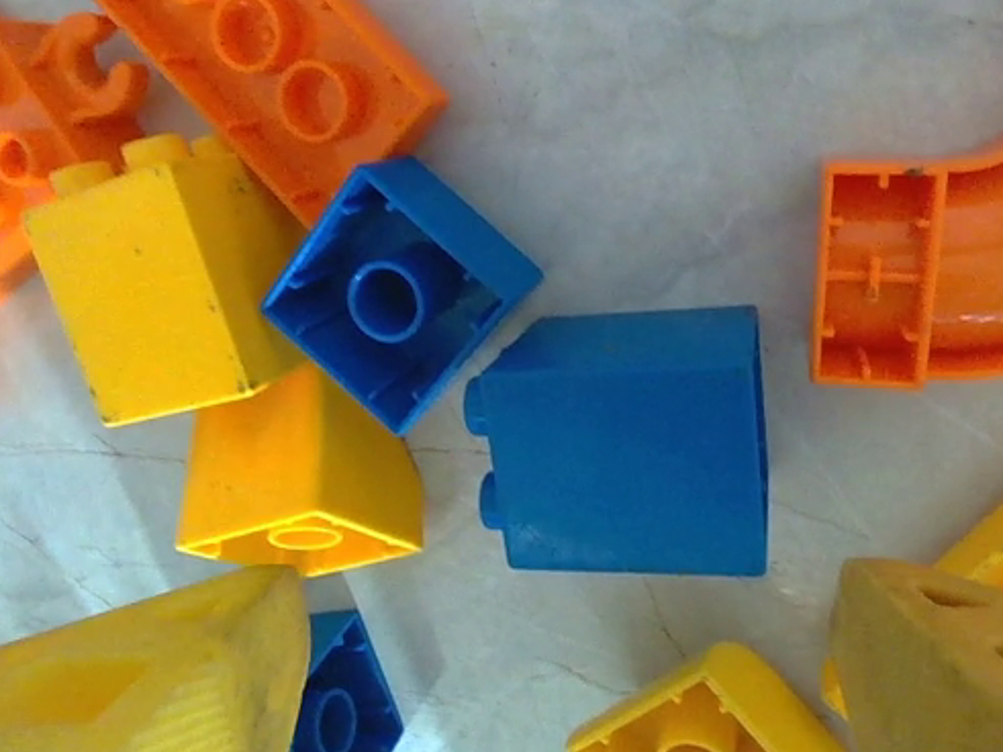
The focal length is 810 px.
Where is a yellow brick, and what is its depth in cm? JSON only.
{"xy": [303, 485], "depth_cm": 13.2}
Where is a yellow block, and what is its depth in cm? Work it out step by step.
Location: (162, 256)
Edge pixels: (130, 143), (228, 399)
Size in pixels = sqrt((228 - 130)**2 + (399 - 143)**2) = 274 px
Real size ~ 4.3 cm
Depth = focal length * real size / size in pixels = 810 * 4.3 / 274 = 12.7 cm
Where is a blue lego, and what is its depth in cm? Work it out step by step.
Location: (619, 419)
Edge pixels: (491, 455), (765, 440)
Size in pixels = sqrt((765 - 491)**2 + (455 - 440)**2) = 274 px
Real size ~ 3.9 cm
Depth = focal length * real size / size in pixels = 810 * 3.9 / 274 = 11.5 cm
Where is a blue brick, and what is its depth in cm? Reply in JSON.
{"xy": [348, 726], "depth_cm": 16.4}
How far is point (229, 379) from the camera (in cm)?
12.7
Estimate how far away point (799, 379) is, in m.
0.135
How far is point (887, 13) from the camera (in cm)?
11.9
